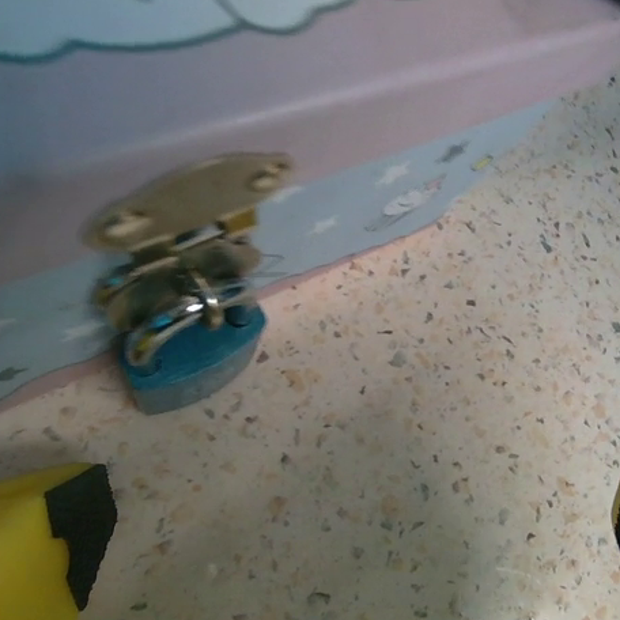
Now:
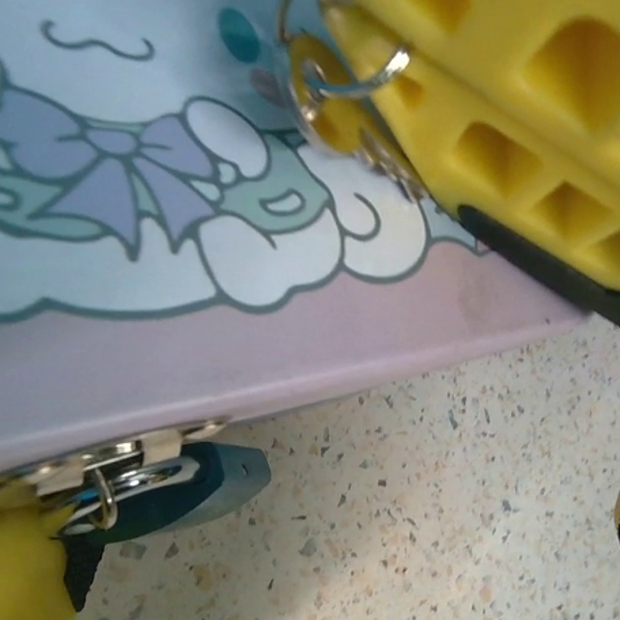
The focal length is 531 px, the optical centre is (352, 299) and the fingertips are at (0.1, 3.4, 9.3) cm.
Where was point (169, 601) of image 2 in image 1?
[265, 399]
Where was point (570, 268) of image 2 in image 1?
out of view
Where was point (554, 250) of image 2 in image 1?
out of view
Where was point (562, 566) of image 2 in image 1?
out of view
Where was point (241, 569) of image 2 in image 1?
[331, 375]
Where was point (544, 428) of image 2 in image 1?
out of view
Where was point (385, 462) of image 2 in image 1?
[472, 284]
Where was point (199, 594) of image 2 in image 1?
[293, 394]
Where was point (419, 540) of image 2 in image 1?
[518, 357]
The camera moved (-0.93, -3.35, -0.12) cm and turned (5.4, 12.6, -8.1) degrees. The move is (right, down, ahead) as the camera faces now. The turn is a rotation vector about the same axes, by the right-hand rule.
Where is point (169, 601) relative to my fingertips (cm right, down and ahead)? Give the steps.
In image 1: (265, 399)
Lens distortion: small
Without the rotation = (265, 399) rotated by (-5.4, -12.6, 8.1) degrees = (117, 437)
Parallax in y = 437 - 601 = -164 px
Pixels from centre = 437 - 299 = 138 px
Depth = (focal length * move down - pixels from centre * move ahead) / parallax = (531 * (-3.35) - 138 * (-0.12)) / (-164) = (-1778.85 - (-16.56)) / (-164) = -1762.29 / (-164) = 10.7 cm
Right of the camera = (x - centre x) * depth / focal length = (169 - 352) * 10.7 / 531 = -3.7 cm
Down from the camera = (y - centre y) * depth / focal length = (601 - 299) * 10.7 / 531 = 6.1 cm
Offset = (right, down, depth) - fingertips = (-3.7, 6.1, 10.7) - (0.1, 3.4, 9.3) = (-3.8, 2.7, 1.4) cm
Is that point where the fingertips would close? no
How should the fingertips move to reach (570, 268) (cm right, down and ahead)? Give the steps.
In image 1: out of view, so can't triangulate
Depth ~ 7.5 cm
Right of the camera = (x - centre x) * depth / focal length = (570 - 352) * 7.5 / 531 = 3.1 cm
Down from the camera = (y - centre y) * depth / focal length = (268 - 299) * 7.5 / 531 = -0.4 cm
Offset = (right, down, depth) - fingertips = (3.1, -0.4, 7.5) - (0.1, 3.4, 9.3) = (3.0, -3.8, -1.8) cm
Is that point where the fingertips would close? no
